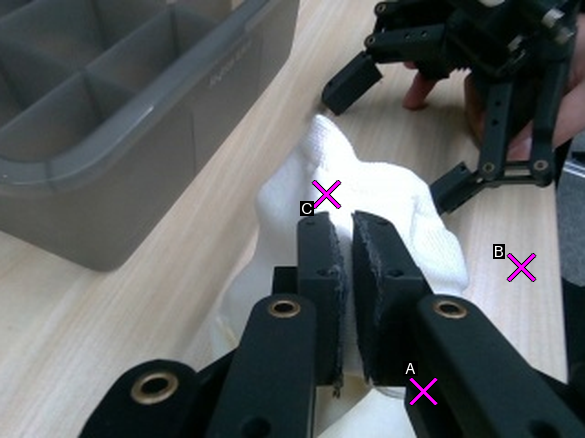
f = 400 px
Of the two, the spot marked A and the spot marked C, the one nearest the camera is the spot marked A.
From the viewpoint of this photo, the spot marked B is 8 inches away.
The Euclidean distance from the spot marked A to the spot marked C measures 2 inches.
